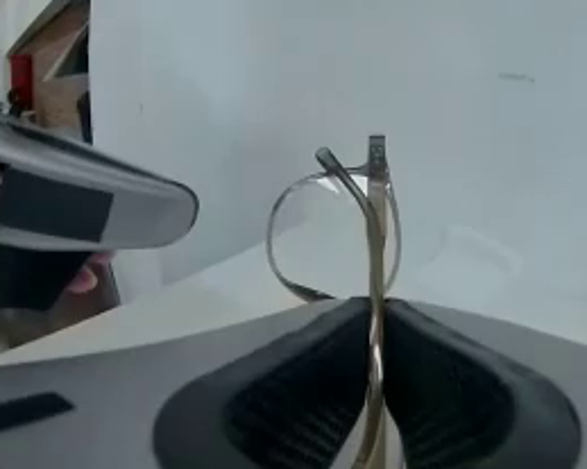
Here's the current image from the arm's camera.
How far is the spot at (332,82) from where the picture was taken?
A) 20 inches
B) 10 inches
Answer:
A
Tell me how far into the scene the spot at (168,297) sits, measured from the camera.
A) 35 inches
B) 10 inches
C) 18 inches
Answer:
C
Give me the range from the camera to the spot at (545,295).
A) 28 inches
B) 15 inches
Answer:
B
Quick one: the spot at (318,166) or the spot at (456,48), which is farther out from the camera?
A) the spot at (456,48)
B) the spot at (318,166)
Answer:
B
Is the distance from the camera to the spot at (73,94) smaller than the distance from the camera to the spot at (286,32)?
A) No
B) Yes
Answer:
A
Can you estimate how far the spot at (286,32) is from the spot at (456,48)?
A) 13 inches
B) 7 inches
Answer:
A
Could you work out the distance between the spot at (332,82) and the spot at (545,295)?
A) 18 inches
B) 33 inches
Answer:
A
